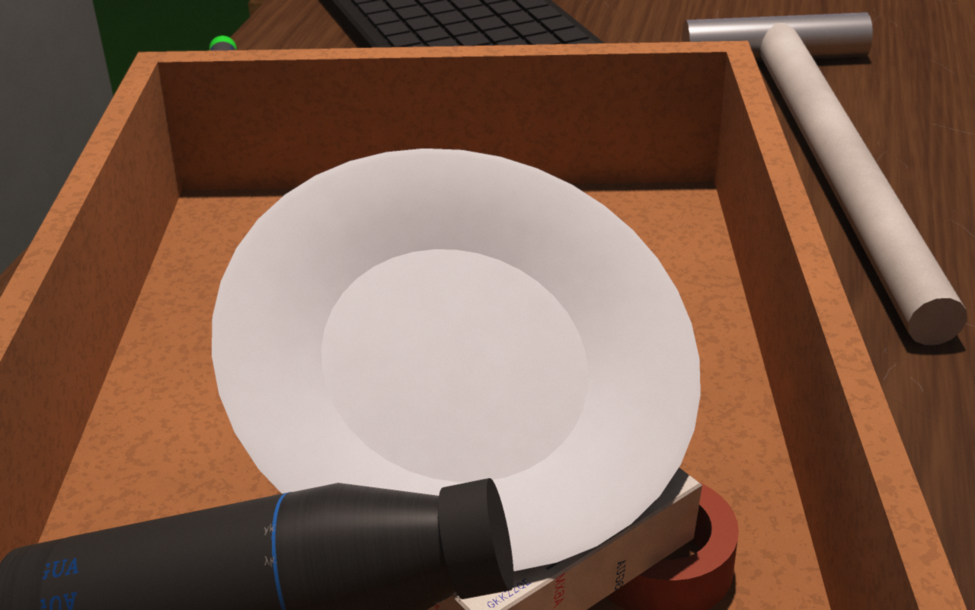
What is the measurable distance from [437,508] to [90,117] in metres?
1.045

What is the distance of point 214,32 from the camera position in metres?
2.889

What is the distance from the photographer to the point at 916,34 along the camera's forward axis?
794 mm

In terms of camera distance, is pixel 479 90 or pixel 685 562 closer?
pixel 685 562

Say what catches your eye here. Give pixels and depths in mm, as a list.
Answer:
- hammer [848, 157]: 619 mm
- plate [459, 345]: 420 mm

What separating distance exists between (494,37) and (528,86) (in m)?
0.161

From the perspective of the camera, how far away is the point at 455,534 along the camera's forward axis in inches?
12.62

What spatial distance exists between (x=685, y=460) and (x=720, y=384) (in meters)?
0.049

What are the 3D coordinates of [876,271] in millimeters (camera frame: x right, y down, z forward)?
(176, -15, 566)

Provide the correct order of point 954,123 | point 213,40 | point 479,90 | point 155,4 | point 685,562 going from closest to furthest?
point 685,562 < point 479,90 < point 954,123 < point 213,40 < point 155,4

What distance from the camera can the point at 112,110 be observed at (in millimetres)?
568

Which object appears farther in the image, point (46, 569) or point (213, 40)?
point (213, 40)

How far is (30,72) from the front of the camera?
1157mm

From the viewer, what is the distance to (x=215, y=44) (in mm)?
769

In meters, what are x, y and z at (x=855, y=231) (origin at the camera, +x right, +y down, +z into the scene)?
(0.174, -0.035, 0.592)

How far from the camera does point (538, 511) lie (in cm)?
38.3

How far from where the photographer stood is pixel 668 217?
0.618 m

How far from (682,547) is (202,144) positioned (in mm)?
333
